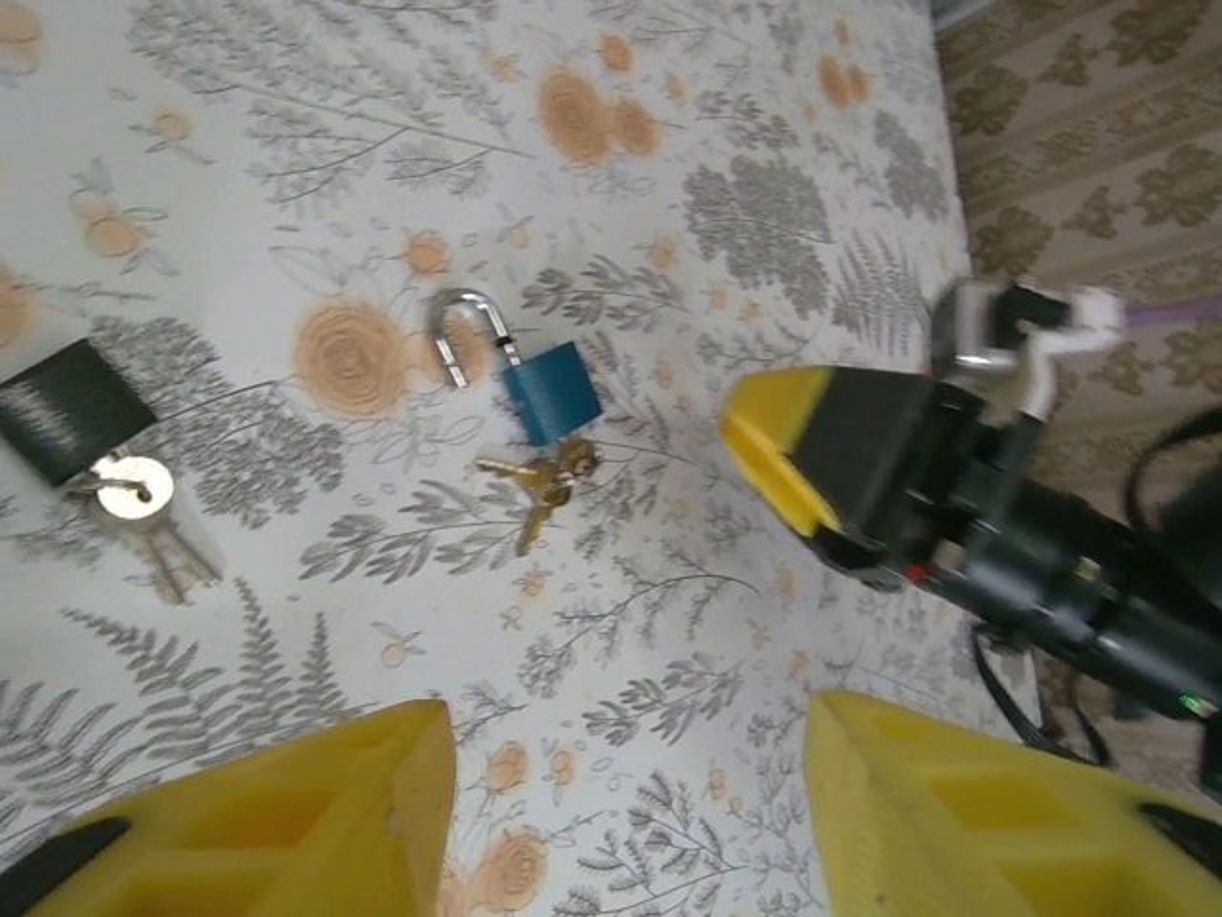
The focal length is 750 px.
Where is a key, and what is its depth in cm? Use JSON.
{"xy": [134, 495], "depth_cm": 20.6}
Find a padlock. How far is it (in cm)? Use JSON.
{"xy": [548, 386], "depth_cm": 30.2}
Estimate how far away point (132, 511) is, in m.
0.205
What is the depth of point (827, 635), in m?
0.444
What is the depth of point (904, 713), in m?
0.083
